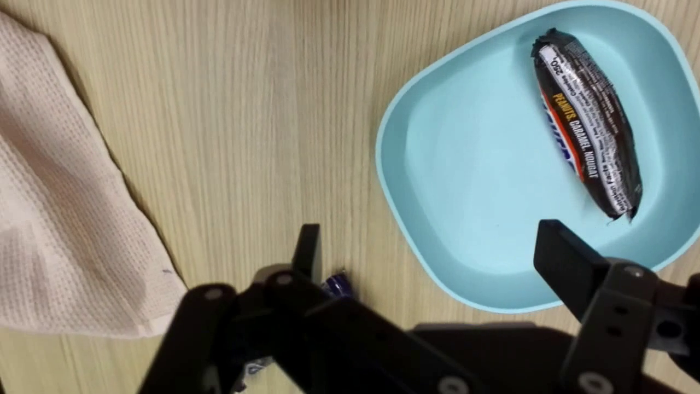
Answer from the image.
How long is the candy bar at its longest point (millimetres)?
130
Farther one, the candy bar or the tray?
tray
